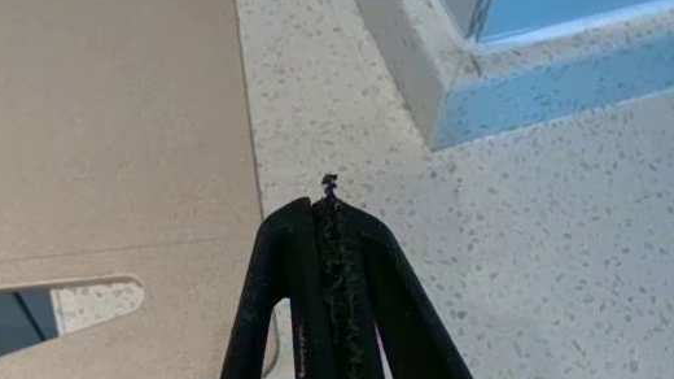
Point (526,221) appears at a camera distance of 34.6 cm.
Taking depth into account, point (393,204) and point (534,47) are 8.2 cm apart.
From the viewpoint of this photo, point (192,248) is 33.0 cm away.
The distance from the camera to point (622,113) is 37.9 cm.
